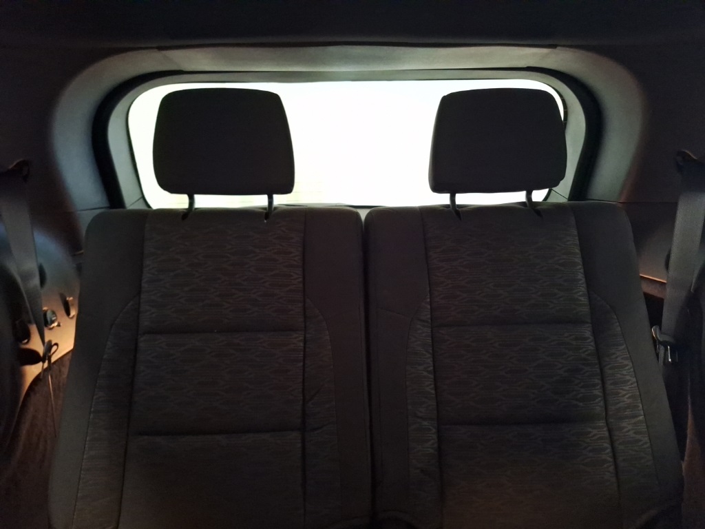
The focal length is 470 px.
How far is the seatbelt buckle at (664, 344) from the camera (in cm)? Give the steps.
Endpoints: (658, 326), (669, 363)
Real size ≈ 7.1 cm
Apparent size = √((669 - 658)² + (363 - 326)²) = 39 px
Depth = focal length × real size / apparent size = 470 × 7.1 / 39 = 85.6 cm
